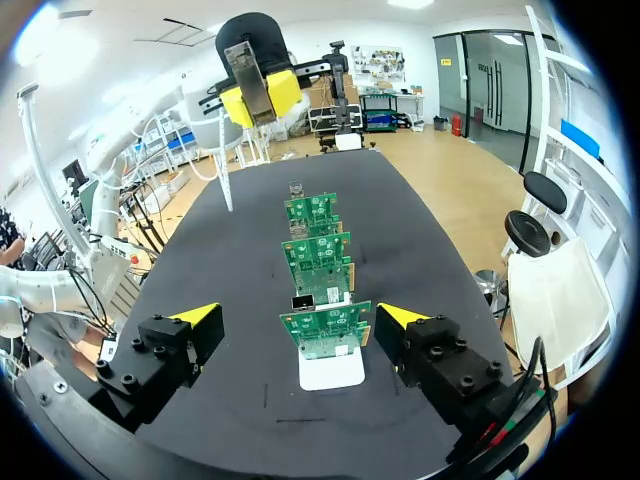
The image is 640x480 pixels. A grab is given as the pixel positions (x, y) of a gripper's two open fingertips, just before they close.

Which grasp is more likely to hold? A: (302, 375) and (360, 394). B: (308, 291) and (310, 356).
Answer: B

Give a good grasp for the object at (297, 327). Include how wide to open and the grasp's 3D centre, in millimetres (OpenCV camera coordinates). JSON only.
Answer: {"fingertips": [[273, 326], [382, 318]], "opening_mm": 87, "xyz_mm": [16, 71, 153]}

